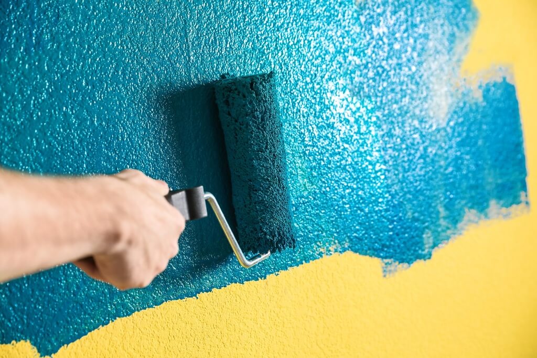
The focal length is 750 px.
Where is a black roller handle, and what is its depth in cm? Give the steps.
Pixel: (189, 202)
Endpoints: (168, 193), (206, 210)
Span in pixels = sqrt((206 - 168)**2 + (210 - 193)**2) = 42 px
True span ~ 3.8 cm
Depth = focal length * true span / span in pixels = 750 * 3.8 / 42 = 67.9 cm
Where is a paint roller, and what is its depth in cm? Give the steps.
Pixel: (248, 171)
Endpoints: (248, 75), (249, 266)
Span in pixels = sqrt((249 - 248)**2 + (266 - 75)**2) = 191 px
True span ~ 20.7 cm
Depth = focal length * true span / span in pixels = 750 * 20.7 / 191 = 81.3 cm
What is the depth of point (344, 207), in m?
0.983
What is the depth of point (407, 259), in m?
1.079
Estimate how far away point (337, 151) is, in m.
0.977
